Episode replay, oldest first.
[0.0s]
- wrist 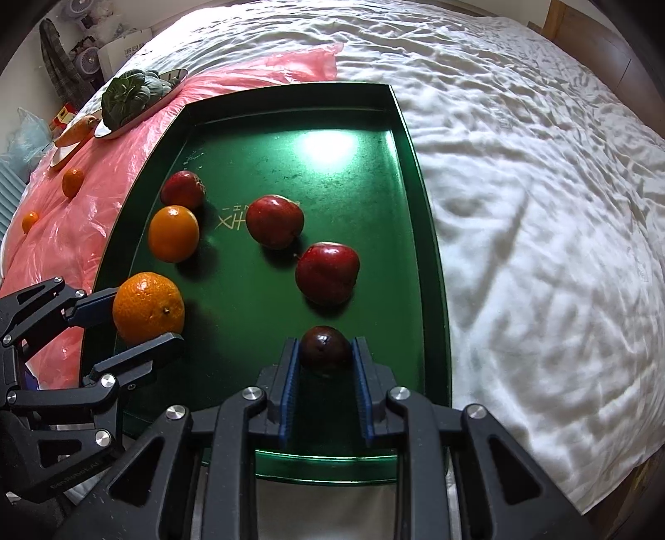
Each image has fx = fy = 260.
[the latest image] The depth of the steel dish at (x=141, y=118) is 23.8 cm.
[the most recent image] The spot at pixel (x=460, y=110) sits 20.9 cm from the camera.
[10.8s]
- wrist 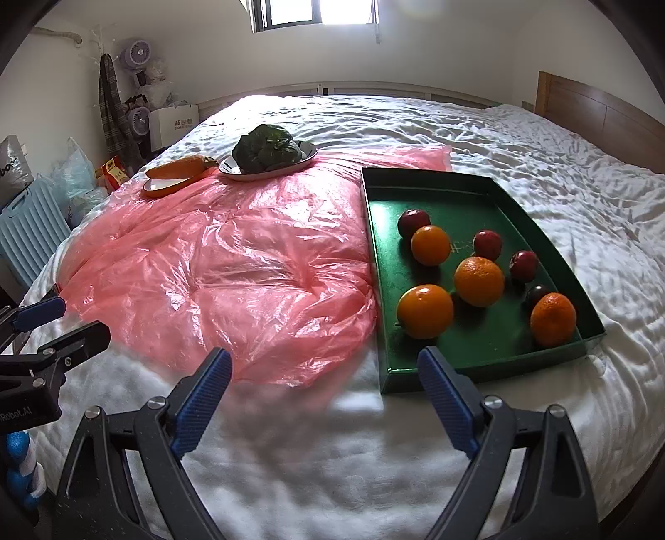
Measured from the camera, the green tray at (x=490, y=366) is 12.9 cm away.
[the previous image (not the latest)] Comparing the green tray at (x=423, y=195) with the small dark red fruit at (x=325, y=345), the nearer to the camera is the small dark red fruit.
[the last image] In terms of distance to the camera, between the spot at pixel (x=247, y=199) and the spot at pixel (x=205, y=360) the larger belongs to the spot at pixel (x=247, y=199).
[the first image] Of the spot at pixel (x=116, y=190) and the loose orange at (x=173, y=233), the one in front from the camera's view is the loose orange at (x=173, y=233).
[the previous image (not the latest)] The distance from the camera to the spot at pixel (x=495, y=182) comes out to 16.8 cm.
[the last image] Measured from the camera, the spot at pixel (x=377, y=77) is 146.3 cm away.
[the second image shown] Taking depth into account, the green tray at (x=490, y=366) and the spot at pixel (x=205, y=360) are 15.9 cm apart.
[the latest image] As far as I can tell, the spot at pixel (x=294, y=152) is 38.7 cm from the camera.
